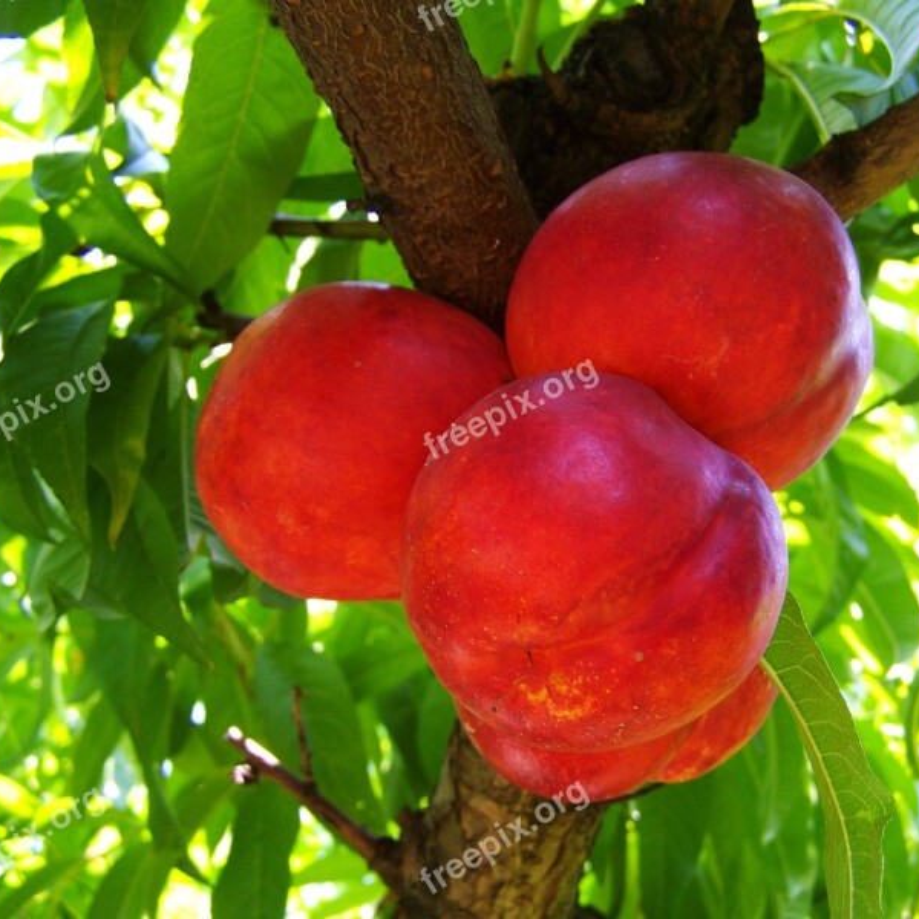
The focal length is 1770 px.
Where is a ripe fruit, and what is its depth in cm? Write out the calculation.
Position in the image: (591, 567)
Endpoints: (408, 515), (775, 619)
Size in pixels = sqrt((775 - 408)**2 + (619 - 515)**2) = 381 px
True size ~ 7.0 cm
Distance = focal length * true size / size in pixels = 1770 * 7.0 / 381 = 32.5 cm
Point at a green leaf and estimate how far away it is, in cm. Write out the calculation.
Position in the image: (55, 397)
Endpoints: (55, 314), (83, 535)
Size in pixels = sqrt((83 - 55)**2 + (535 - 314)**2) = 223 px
True size ~ 5.4 cm
Distance = focal length * true size / size in pixels = 1770 * 5.4 / 223 = 42.9 cm
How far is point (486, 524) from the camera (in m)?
0.32
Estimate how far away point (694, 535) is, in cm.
32.4
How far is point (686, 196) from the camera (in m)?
0.36
